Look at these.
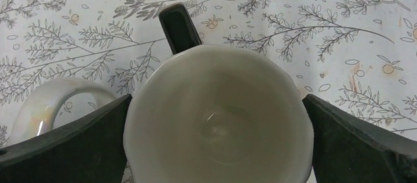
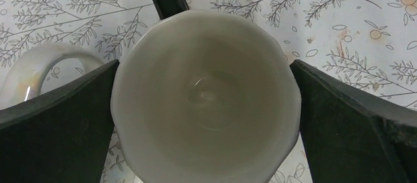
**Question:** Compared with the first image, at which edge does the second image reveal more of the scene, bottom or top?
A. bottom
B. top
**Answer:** A.

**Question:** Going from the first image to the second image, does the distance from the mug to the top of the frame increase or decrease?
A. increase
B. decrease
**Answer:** B.

